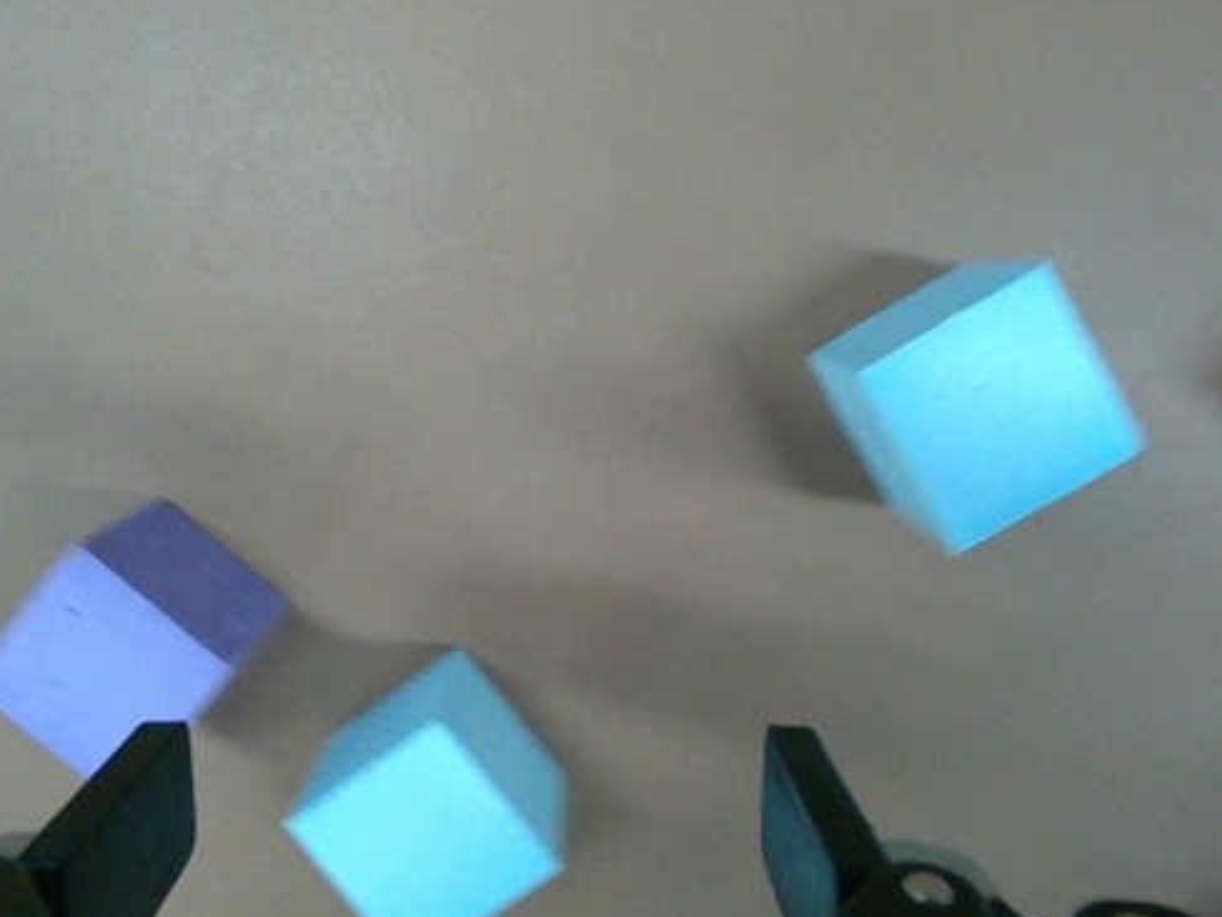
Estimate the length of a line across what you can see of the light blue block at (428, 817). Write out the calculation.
Physical span ≈ 8.1 cm
Opposite edges: (337, 889), (532, 736)
Span in the image = √((532 − 337)² + (889 − 736)²) = 248 px
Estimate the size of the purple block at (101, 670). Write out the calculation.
Physical span ≈ 8.1 cm
Opposite edges: (42, 743), (211, 538)
Span in the image = √((211 − 42)² + (743 − 538)²) = 266 px
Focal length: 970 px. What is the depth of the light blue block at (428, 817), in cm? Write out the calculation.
Depth = focal length × physical span / span in the image = 970 × 8.1 / 248 = 31.7 cm
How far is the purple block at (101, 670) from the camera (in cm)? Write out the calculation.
Depth = focal length × physical span / span in the image = 970 × 8.1 / 266 = 29.5 cm
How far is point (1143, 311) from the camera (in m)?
0.33
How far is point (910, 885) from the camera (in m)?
0.10
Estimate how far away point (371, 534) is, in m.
0.34
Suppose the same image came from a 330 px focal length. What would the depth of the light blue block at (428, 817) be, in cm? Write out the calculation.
Depth = focal length × physical span / span in the image = 330 × 8.1 / 248 = 10.8 cm
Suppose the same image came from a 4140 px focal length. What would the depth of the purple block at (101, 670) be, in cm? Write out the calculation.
Depth = focal length × physical span / span in the image = 4140 × 8.1 / 266 = 126.1 cm
